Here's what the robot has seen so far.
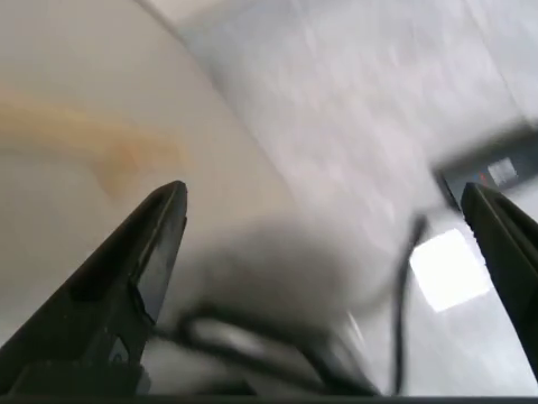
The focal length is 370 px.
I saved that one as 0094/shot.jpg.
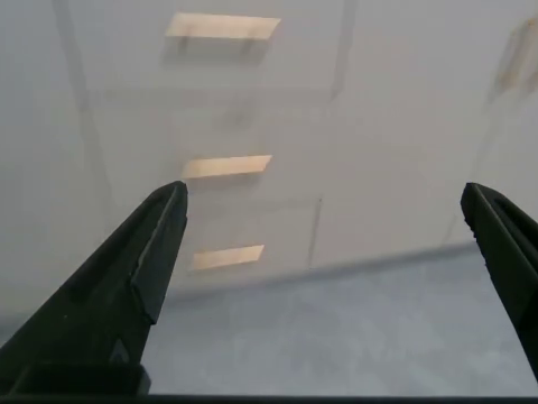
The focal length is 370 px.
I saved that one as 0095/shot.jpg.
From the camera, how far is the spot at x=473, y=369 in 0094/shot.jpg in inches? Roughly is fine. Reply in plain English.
The spot at x=473, y=369 in 0094/shot.jpg sits 25 in from the camera.
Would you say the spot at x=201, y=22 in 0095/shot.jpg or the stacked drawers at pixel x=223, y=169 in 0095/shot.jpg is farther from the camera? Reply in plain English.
Between the stacked drawers at pixel x=223, y=169 in 0095/shot.jpg and the spot at x=201, y=22 in 0095/shot.jpg, the one that lies farther from the camera is the stacked drawers at pixel x=223, y=169 in 0095/shot.jpg.
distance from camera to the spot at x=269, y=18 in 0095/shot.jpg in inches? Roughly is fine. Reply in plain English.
From the look of it, the spot at x=269, y=18 in 0095/shot.jpg is 20 in from the camera.
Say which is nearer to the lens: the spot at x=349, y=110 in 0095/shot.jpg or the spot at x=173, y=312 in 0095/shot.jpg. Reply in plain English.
Comparing the spot at x=349, y=110 in 0095/shot.jpg with the spot at x=173, y=312 in 0095/shot.jpg, the nearer to the camera is the spot at x=349, y=110 in 0095/shot.jpg.
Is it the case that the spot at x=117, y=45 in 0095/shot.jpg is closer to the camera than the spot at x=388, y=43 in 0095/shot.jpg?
Yes.
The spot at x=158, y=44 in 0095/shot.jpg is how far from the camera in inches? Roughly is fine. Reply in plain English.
From the look of it, the spot at x=158, y=44 in 0095/shot.jpg is 20 in from the camera.
